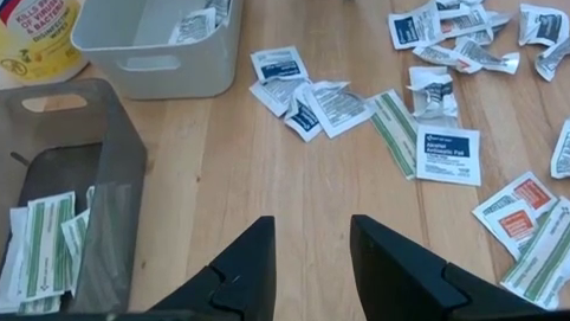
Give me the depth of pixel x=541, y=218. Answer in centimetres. 29.3cm or so.
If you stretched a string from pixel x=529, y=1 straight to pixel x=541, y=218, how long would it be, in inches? Just about 9.5in.
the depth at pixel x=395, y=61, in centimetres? 38.3cm, roughly.
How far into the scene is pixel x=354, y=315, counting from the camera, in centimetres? That's 27.7cm.
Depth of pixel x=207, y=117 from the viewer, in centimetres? 37.5cm, roughly.
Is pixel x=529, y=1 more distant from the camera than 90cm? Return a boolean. False
